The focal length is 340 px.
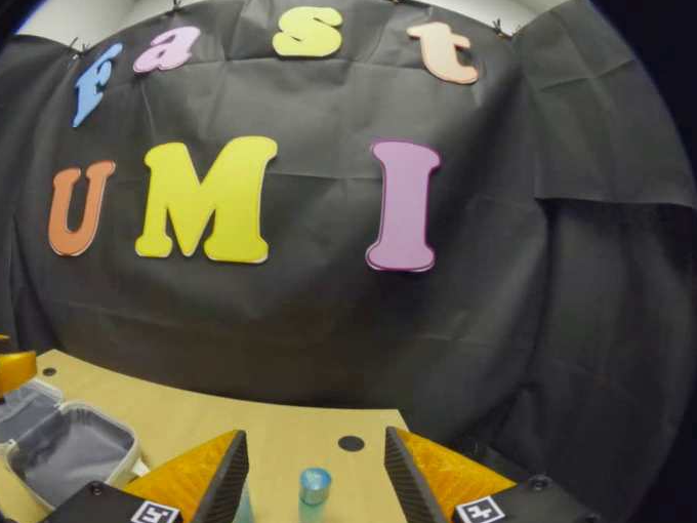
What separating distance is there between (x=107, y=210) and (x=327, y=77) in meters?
0.701

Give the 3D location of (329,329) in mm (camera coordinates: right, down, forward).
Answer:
(-42, 177, 763)

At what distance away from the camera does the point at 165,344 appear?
2.414ft

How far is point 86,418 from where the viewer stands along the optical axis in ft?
1.329

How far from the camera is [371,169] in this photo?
0.757 meters

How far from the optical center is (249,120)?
2.444 feet

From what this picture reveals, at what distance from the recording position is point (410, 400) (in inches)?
31.04

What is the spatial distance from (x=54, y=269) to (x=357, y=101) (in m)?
0.989

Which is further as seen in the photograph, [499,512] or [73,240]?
[73,240]

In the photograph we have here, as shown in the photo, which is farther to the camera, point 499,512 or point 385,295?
point 385,295

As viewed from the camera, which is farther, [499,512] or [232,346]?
[232,346]

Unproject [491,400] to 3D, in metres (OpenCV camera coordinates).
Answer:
(0.416, 0.418, 0.809)

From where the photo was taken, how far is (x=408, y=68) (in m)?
0.765

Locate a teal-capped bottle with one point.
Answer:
(312, 500)

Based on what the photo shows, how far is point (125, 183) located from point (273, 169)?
41.0cm

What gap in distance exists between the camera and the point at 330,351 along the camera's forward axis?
766mm

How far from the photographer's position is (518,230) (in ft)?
2.675

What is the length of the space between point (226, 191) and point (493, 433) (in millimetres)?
1076
